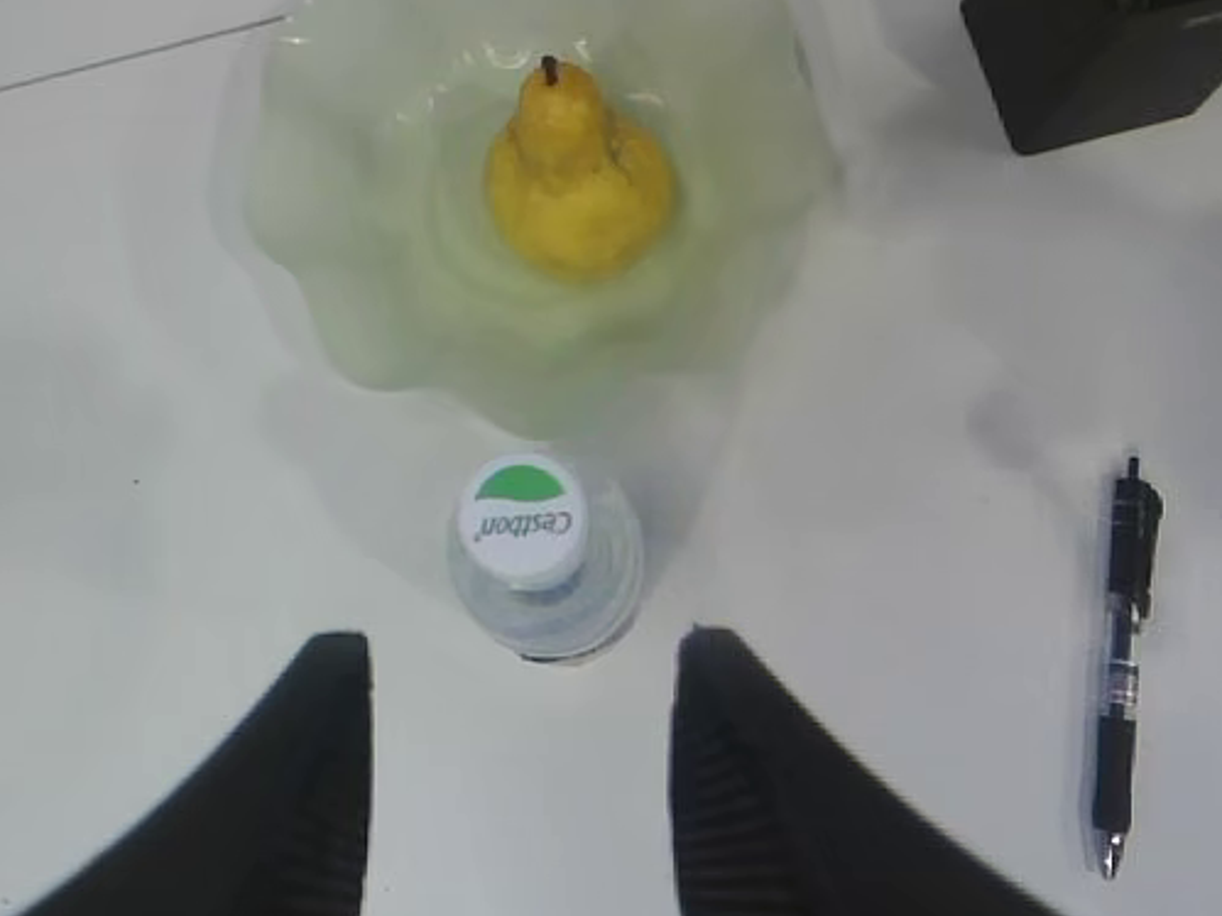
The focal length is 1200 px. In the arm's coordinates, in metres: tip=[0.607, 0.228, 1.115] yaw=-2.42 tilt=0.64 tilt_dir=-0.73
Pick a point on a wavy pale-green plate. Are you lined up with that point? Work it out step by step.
Wavy pale-green plate: at (348, 270)
Spot straight below the gripper: (584, 726)
Gap right in the image ≈ -0.089 m
Gap up in the image ≈ 0.169 m
Image right, in the arm's axes = (cos(yaw), sin(yaw)) = (cos(-2.42), sin(-2.42)) = (-0.751, -0.661)
Image up, in the arm's axes = (-sin(yaw), cos(yaw)) = (0.661, -0.751)
Move = gap right × image right + gap up × image up = -0.089 × (-0.751, -0.661) + 0.169 × (0.661, -0.751) = (0.179, -0.068) m
Target = tip + move = (0.607, 0.228) + (0.179, -0.068) = (0.786, 0.160) m
Length of the move = √(0.179² + (-0.068)²) = 0.191 m
Lined up (within 0.02 m)? 0.191 ≥ 0.02, so no
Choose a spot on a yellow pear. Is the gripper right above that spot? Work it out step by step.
Yellow pear: at (576, 184)
Spot straight below the gripper: (584, 726)
Gap right in the image ≈ 0.000 m
Gap up in the image ≈ 0.186 m
Image right, in the arm's axes = (cos(yaw), sin(yaw)) = (cos(-2.42), sin(-2.42)) = (-0.751, -0.661)
Image up, in the arm's axes = (-sin(yaw), cos(yaw)) = (0.661, -0.751)
Move = gap right × image right + gap up × image up = 0.000 × (-0.751, -0.661) + 0.186 × (0.661, -0.751) = (0.123, -0.140) m
Target = tip + move = (0.607, 0.228) + (0.123, -0.140) = (0.730, 0.088) m
Length of the move = √(0.123² + (-0.140)²) = 0.186 m
Lined up (within 0.02 m)? 0.186 ≥ 0.02, so no
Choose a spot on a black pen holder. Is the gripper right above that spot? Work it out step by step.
Black pen holder: at (1122, 35)
Spot straight below the gripper: (584, 726)
Gap right in the image ≈ 0.179 m
Gap up in the image ≈ 0.220 m
Image right, in the arm's axes = (cos(yaw), sin(yaw)) = (cos(-2.42), sin(-2.42)) = (-0.751, -0.661)
Image up, in the arm's axes = (-sin(yaw), cos(yaw)) = (0.661, -0.751)
Move = gap right × image right + gap up × image up = 0.179 × (-0.751, -0.661) + 0.220 × (0.661, -0.751) = (0.011, -0.284) m
Target = tip + move = (0.607, 0.228) + (0.011, -0.284) = (0.618, -0.056) m
Length of the move = √(0.011² + (-0.284)²) = 0.284 m
Lined up (within 0.02 m)? 0.284 ≥ 0.02, so no
